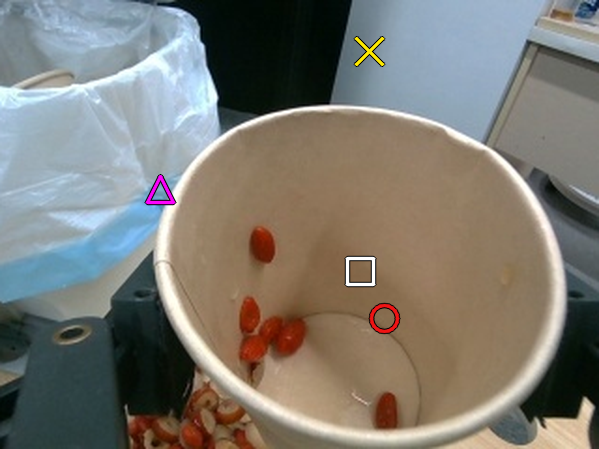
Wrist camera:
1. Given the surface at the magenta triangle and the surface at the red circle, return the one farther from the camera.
the surface at the magenta triangle
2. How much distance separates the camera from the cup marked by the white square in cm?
about 15.5 cm
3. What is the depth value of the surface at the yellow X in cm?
about 166.5 cm
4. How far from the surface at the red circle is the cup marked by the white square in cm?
about 2.3 cm
